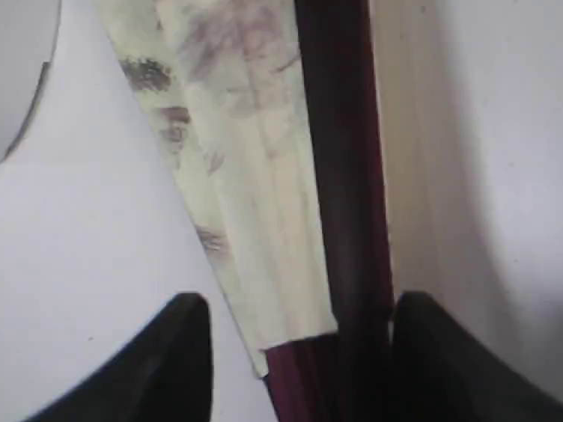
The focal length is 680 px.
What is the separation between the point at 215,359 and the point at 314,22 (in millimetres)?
103

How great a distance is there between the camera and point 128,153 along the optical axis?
0.781 feet

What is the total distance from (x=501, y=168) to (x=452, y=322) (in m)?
0.035

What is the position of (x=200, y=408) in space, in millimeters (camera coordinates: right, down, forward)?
(-13, 31, 111)

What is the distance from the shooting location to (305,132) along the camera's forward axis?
13.8 cm

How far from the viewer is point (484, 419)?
75mm

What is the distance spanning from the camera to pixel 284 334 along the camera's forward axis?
13.1 centimetres

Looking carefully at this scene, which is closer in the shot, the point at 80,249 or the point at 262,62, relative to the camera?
the point at 262,62

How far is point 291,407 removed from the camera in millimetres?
129

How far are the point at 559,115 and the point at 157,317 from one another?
0.245 feet

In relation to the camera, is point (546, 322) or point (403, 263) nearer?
point (546, 322)

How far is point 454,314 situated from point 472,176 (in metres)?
0.026

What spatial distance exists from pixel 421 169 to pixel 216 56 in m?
0.052

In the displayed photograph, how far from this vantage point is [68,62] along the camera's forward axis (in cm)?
27.8

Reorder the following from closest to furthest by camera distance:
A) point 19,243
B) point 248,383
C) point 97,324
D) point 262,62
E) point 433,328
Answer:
point 433,328 < point 262,62 < point 248,383 < point 97,324 < point 19,243

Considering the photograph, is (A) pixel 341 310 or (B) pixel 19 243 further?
(B) pixel 19 243

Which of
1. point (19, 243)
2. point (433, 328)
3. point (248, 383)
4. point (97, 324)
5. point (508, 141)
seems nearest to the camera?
point (433, 328)

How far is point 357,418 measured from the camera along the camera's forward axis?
12.5 centimetres

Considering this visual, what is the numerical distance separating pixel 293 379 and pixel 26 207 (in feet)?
0.695

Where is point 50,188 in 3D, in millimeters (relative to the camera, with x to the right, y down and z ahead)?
(-96, -10, 286)

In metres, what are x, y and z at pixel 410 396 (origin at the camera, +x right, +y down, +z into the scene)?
(0.020, 0.028, 0.105)

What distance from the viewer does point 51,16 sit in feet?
0.934

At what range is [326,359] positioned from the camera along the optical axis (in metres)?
0.128
